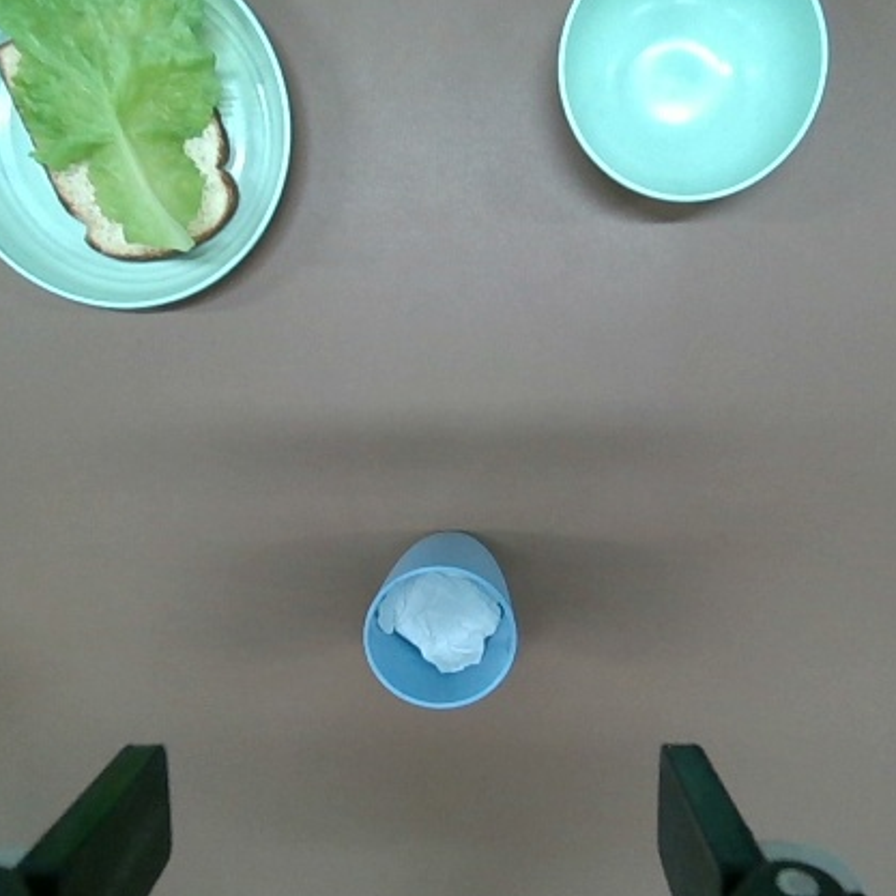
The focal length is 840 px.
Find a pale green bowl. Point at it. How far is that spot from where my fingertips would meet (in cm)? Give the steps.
Where the fingertips would meet: at (416, 762), depth ~ 16.4 cm
Pale green bowl: at (692, 52), depth ~ 45.4 cm
Forward = object depth - fingertip depth = 45.4 - 16.4 = 29.0 cm
Right of the fingertips ~ 13.3 cm
Down from the fingertips ~ -27.9 cm
Straight-line distance = sqrt(forward**2 + right**2 + down**2) = sqrt(29.0**2 + 13.3**2 + (-27.9)**2) = 42.4 cm
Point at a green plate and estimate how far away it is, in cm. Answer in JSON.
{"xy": [5, 196], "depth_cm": 47.5}
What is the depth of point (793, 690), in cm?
53.8
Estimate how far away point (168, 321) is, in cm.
50.2
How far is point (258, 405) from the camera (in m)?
0.51
